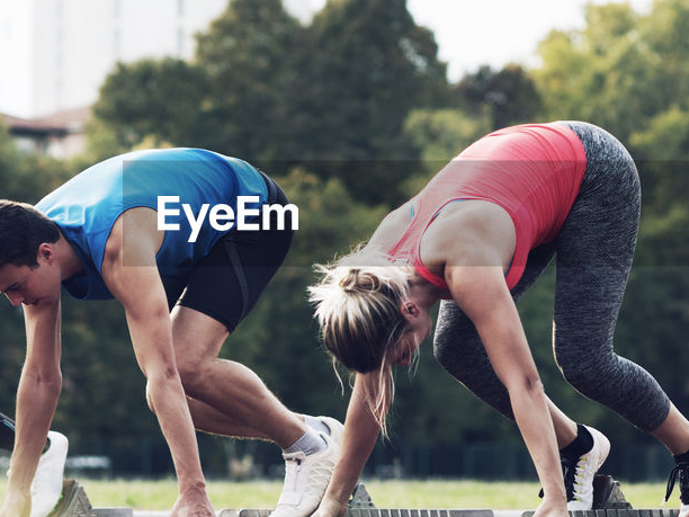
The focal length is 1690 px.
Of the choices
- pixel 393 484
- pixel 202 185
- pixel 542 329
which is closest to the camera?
pixel 202 185

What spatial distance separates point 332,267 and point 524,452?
44.2 m

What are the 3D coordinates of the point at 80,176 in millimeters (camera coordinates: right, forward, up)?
(-1105, 7060, 344)

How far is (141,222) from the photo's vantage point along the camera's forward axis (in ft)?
21.2

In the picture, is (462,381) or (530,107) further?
(530,107)

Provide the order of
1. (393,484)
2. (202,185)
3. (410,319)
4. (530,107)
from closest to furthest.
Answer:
(410,319), (202,185), (393,484), (530,107)

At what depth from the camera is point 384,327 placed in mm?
5630

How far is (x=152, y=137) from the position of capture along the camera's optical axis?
48032mm

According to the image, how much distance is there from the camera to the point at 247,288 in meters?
7.05

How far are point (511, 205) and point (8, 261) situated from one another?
6.13ft

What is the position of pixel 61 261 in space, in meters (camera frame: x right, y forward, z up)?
(-1.08, 6.47, -0.01)

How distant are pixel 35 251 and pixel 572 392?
39686 mm

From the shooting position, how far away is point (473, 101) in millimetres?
57080

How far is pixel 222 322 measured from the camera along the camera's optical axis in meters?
6.89

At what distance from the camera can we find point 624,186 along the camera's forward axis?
6670 mm

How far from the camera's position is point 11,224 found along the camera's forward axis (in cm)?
628

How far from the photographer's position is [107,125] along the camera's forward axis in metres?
51.2

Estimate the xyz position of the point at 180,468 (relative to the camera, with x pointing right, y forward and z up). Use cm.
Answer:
(-60, 622, -77)

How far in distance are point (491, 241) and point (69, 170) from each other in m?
42.9

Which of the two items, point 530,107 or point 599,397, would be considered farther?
point 530,107

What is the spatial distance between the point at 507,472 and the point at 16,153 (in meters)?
16.7

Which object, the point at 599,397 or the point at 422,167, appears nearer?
the point at 599,397

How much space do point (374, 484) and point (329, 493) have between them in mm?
12319
